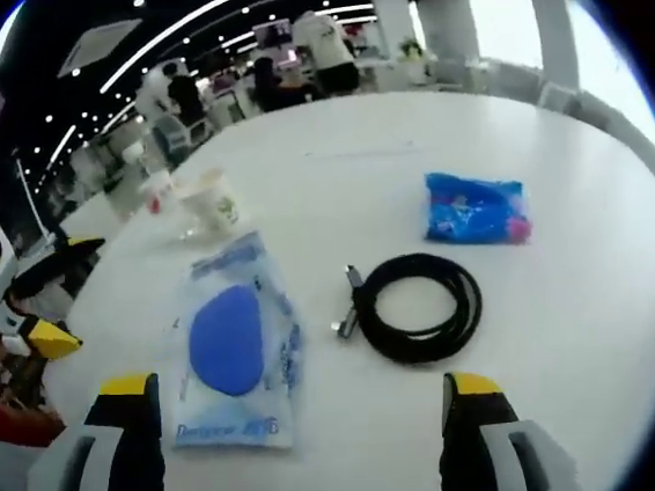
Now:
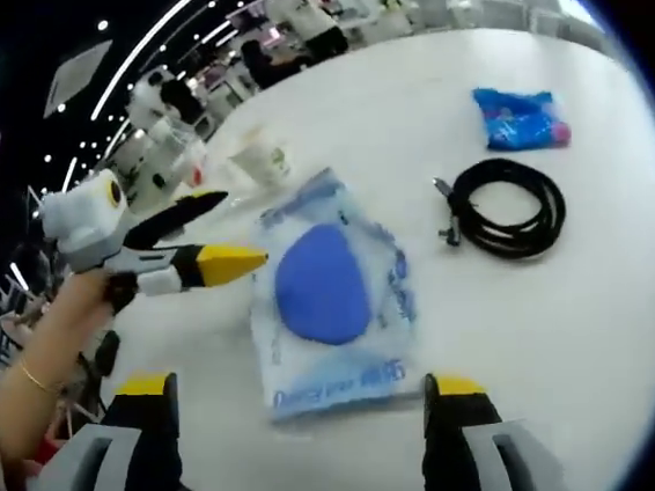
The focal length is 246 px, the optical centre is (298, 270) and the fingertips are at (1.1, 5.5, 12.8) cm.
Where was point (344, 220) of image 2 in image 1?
[257, 285]
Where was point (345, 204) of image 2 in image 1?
[262, 270]
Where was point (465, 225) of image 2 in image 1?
[361, 320]
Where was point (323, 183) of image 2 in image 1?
[248, 246]
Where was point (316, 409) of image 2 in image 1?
[206, 444]
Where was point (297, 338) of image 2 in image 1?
[201, 383]
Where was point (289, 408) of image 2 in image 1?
[187, 440]
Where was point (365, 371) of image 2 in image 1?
[246, 421]
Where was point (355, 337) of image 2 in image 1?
[244, 392]
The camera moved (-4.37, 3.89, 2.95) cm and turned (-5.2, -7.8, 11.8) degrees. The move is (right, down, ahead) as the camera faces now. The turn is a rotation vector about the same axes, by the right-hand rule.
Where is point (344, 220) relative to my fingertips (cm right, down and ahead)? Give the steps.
Match in image 1: (257, 285)
Lens distortion: small
With the camera's turn undone = (257, 285) rotated by (5.2, 7.8, -11.8) degrees = (292, 267)
Shift in x = 292 - 344 = -52 px
Pixels from centre = 292 - 298 = -6 px
Depth = (focal length × move right - pixels from centre × move ahead) / shift = (246 × (-4.37) - (-6) × 2.95) / (-52) = (-1075.02 - (-17.7)) / (-52) = -1057.32 / (-52) = 20.3 cm
Right of the camera = (x - centre x) × depth / focal length = (344 - 298) × 20.3 / 246 = 3.8 cm
Down from the camera = (y - centre y) × depth / focal length = (220 - 270) × 20.3 / 246 = -4.1 cm
From the fingertips = (right, down, depth) - fingertips = (3.8, -4.1, 20.3) - (1.1, 5.5, 12.8) = (2.7, -9.6, 7.5) cm
If I closed now, would that point be between the fingertips? no
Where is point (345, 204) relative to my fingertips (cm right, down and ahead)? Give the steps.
Match in image 1: (262, 270)
Lens distortion: small
With the camera's turn undone = (262, 270) rotated by (5.2, 7.8, -11.8) degrees = (294, 252)
Shift in x = 294 - 345 = -51 px
Pixels from centre = 294 - 298 = -4 px
Depth = (focal length × move right - pixels from centre × move ahead) / shift = (246 × (-4.37) - (-4) × 2.95) / (-51) = (-1075.02 - (-11.8)) / (-51) = -1063.22 / (-51) = 20.8 cm
Right of the camera ≈ 4.1 cm
Down from the camera ≈ -5.7 cm
From the fingertips = (right, down, depth) - fingertips = (4.1, -5.7, 20.8) - (1.1, 5.5, 12.8) = (3.0, -11.2, 8.0) cm
If I closed now, would that point be between the fingertips? no
